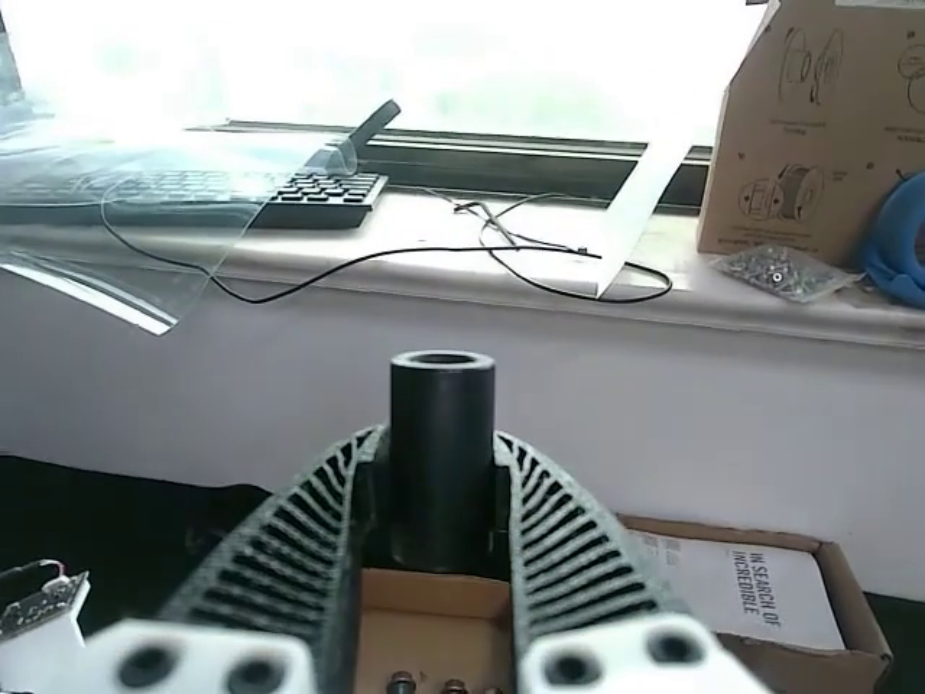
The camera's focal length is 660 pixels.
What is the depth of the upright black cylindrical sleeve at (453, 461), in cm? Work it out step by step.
Real size ≈ 2.0 cm
Edge pixels: (391, 460), (494, 462)
Size in pixels = √((494 − 391)² + (462 − 460)²) = 103 px
Distance = focal length × real size ÷ size in pixels = 660 × 2.0 ÷ 103 = 12.8 cm
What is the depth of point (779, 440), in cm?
49.9
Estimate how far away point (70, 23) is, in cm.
73.9
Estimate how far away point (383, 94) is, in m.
0.743
